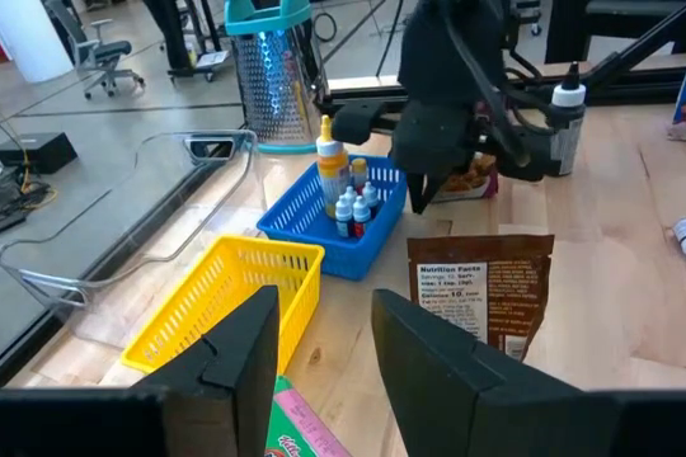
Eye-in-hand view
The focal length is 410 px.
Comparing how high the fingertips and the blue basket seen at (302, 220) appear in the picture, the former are lower.
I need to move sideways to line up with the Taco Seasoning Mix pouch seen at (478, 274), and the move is 10.3 centimeters to the right.
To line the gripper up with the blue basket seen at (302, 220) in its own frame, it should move 0.5 centimeters to the right and 9.1 centimeters down.
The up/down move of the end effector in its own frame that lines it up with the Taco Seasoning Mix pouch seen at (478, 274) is 5.2 centimeters down.
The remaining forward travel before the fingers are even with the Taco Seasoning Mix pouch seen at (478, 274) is 12.5 centimeters.
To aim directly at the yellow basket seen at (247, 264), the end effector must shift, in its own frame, down.
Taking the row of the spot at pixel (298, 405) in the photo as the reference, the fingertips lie above it.
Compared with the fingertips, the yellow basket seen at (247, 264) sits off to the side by 5.1 centimeters to the left.
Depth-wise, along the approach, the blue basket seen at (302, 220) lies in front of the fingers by 34.8 centimeters.
